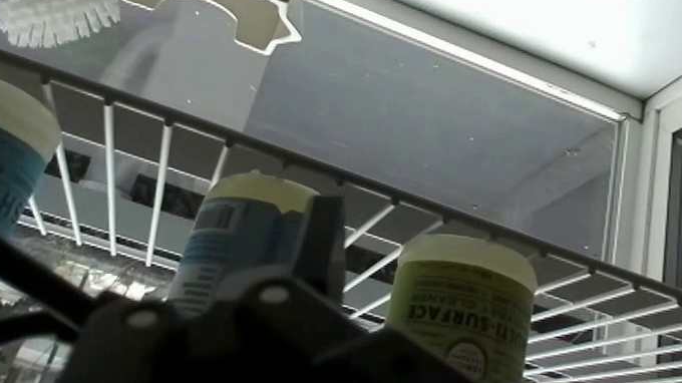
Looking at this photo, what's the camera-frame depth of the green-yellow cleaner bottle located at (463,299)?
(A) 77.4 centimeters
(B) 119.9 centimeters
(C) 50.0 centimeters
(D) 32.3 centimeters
(D) 32.3 centimeters
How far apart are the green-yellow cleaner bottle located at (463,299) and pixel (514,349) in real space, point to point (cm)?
3.2 centimeters
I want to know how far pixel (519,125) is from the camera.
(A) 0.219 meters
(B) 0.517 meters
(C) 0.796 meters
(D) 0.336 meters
(C) 0.796 meters
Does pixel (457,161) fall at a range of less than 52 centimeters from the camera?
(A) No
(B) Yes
(A) No
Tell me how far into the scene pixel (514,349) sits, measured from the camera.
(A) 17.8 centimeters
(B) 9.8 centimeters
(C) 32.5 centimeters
(C) 32.5 centimeters
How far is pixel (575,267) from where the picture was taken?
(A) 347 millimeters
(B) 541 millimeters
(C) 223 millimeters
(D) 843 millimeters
(A) 347 millimeters
